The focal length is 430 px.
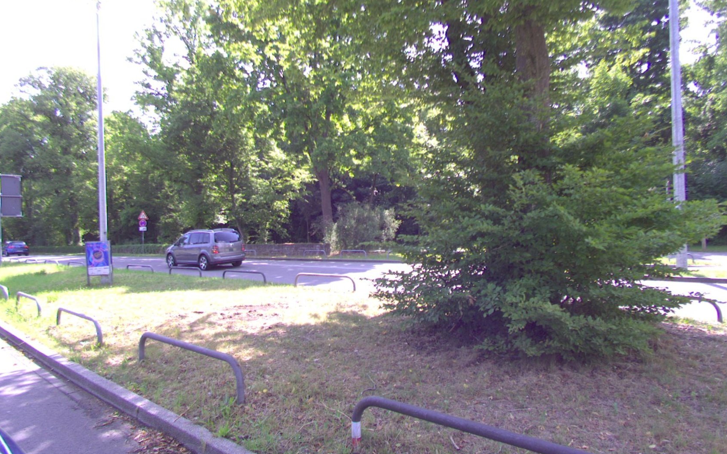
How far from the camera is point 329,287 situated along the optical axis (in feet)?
35.7

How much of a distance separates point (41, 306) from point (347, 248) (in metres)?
18.7

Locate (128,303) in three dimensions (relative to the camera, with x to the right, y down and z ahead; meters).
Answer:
(-4.66, 1.48, 8.32)

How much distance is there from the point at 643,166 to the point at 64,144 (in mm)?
56779

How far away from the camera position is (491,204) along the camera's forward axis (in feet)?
15.6

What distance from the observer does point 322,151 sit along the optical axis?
79.9 ft

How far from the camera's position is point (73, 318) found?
7097 mm

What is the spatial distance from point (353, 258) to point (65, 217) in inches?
1808

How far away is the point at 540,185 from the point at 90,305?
27.0ft

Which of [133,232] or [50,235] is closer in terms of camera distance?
[133,232]

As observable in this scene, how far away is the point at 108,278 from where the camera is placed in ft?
40.2

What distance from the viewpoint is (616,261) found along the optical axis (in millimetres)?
4101

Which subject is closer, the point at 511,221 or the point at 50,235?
the point at 511,221

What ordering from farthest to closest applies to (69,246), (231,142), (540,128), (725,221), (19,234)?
(19,234) → (69,246) → (231,142) → (540,128) → (725,221)

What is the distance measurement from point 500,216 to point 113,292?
29.6ft

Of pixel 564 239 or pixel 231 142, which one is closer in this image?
pixel 564 239

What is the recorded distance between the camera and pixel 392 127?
5.40 meters

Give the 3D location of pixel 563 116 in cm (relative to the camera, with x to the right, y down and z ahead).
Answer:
(194, -104, 428)

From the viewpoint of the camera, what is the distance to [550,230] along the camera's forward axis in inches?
152

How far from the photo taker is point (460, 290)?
15.7ft

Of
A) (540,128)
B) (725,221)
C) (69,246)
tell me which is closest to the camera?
(725,221)

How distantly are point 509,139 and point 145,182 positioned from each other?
40.7m

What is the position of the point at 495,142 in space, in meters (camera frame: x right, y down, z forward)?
(1.47, -0.91, 4.87)
